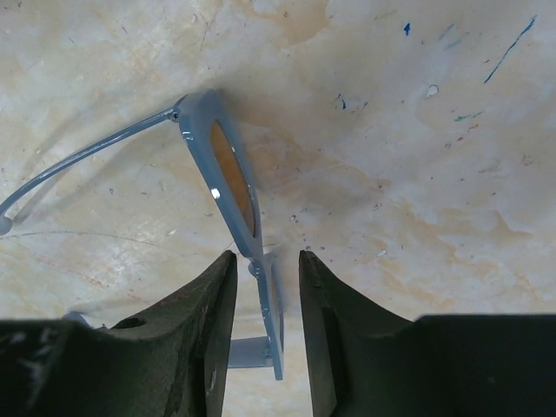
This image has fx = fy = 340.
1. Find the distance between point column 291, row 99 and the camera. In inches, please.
I'd estimate 5.5 inches.
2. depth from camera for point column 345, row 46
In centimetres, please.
Point column 345, row 46 sits about 12.7 centimetres away.
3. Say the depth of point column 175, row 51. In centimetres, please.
The camera is 13.2 centimetres from point column 175, row 51.
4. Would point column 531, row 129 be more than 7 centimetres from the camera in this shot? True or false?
true
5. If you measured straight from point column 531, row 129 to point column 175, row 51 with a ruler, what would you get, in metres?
About 0.148 metres, straight-line.
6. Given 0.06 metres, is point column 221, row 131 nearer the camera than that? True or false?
false
